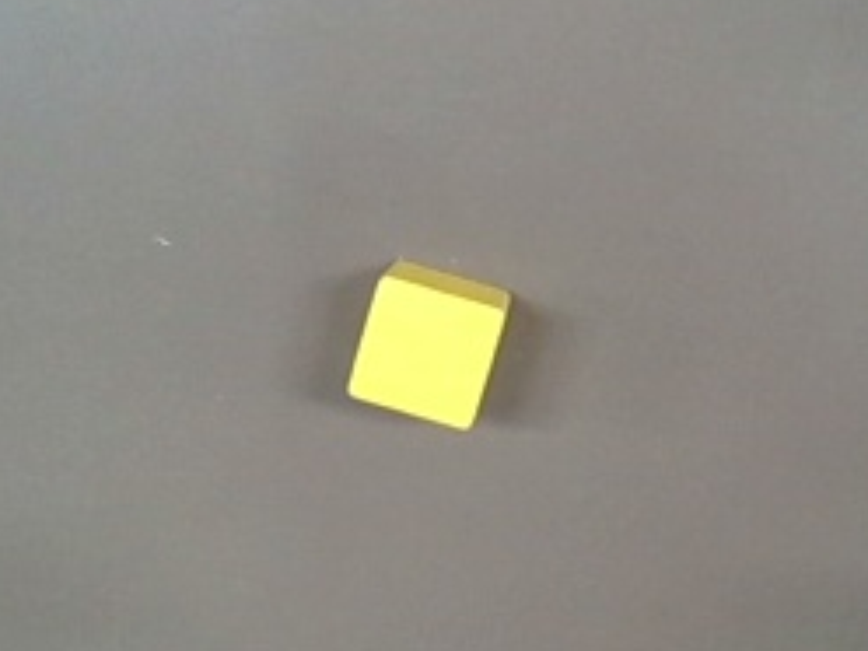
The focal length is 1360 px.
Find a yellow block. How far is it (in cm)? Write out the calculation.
Pixel: (435, 320)
Edge pixels: (408, 414), (449, 273)
Apparent span = sqrt((449 - 408)**2 + (414 - 273)**2) = 147 px
True span ~ 5.7 cm
Distance from the camera = focal length * true span / apparent span = 1360 * 5.7 / 147 = 52.7 cm
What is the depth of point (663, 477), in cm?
56.9
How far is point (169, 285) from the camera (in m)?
0.564
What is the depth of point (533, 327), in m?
0.560
